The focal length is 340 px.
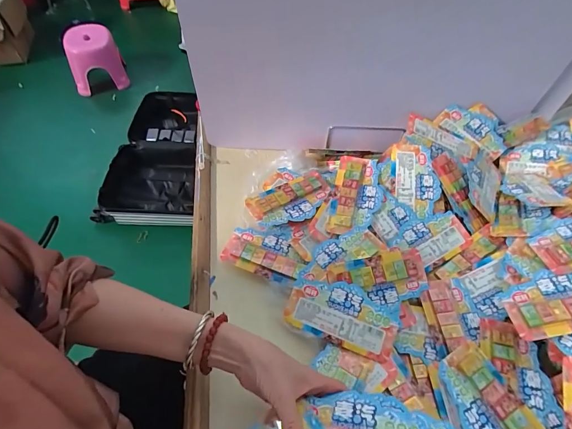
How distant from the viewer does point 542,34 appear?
0.476 metres

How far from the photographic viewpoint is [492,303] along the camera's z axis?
0.475m

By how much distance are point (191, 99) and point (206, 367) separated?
1.548m

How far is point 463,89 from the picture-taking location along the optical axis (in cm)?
57.9

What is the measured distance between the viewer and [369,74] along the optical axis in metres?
0.528

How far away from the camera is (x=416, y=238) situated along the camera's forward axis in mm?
536

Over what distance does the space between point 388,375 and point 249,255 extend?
0.252 meters

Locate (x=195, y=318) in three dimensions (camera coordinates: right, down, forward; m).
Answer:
(-0.102, 0.115, 0.388)

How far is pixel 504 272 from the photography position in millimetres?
482

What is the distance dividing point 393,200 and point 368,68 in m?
0.212

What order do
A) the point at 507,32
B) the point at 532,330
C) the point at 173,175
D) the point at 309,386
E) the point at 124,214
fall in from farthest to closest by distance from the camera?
the point at 173,175 → the point at 124,214 → the point at 507,32 → the point at 532,330 → the point at 309,386

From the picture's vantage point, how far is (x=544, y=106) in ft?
1.952

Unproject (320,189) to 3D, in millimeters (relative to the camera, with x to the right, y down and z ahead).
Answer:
(58, -43, 579)

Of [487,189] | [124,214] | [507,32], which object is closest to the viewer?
[507,32]

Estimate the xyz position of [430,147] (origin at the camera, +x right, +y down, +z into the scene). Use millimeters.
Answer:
(250, -116, 581)

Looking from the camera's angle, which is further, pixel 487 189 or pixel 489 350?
pixel 487 189

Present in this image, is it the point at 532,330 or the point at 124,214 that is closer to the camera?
the point at 532,330

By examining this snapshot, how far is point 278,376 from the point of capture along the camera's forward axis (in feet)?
1.175

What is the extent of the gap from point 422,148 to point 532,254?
22.2cm

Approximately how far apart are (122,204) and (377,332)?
47.08 inches

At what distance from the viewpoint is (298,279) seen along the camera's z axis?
1.655ft

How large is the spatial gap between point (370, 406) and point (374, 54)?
0.445 m

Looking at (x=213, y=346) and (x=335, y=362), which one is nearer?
(x=213, y=346)
